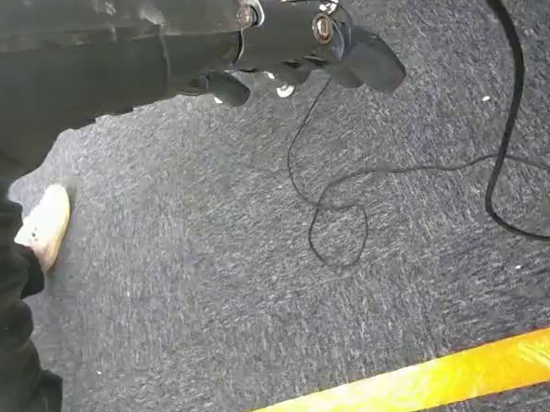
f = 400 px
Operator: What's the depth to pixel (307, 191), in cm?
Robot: 77.4 cm
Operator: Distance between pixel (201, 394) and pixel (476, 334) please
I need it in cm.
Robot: 54.7 cm
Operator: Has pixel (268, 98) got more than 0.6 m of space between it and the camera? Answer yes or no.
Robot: yes
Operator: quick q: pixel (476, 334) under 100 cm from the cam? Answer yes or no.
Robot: yes
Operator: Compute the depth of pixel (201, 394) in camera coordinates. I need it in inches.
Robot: 31.7 in
